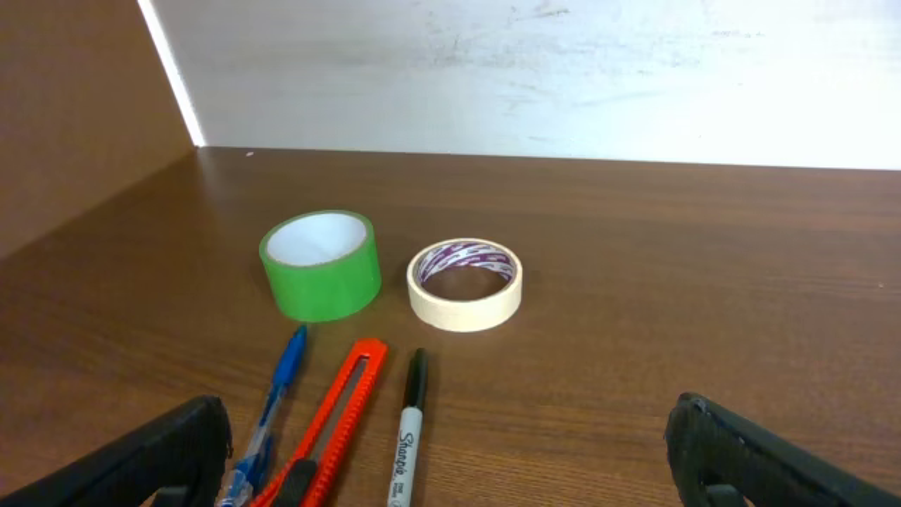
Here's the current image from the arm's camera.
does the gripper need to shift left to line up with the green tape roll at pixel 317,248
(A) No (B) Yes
(B) Yes
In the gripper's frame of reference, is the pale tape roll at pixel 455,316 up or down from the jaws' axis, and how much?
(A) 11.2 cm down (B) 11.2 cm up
(A) 11.2 cm down
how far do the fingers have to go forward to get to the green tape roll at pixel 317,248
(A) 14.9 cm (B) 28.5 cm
(B) 28.5 cm
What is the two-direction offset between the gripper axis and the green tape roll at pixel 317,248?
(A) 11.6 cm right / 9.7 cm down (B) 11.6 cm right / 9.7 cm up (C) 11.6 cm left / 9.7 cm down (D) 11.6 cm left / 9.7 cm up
(C) 11.6 cm left / 9.7 cm down
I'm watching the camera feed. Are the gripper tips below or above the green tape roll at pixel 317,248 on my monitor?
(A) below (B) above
(A) below
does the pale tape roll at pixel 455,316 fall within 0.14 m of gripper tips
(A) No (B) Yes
(A) No
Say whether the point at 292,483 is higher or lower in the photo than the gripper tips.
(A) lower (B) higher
(A) lower
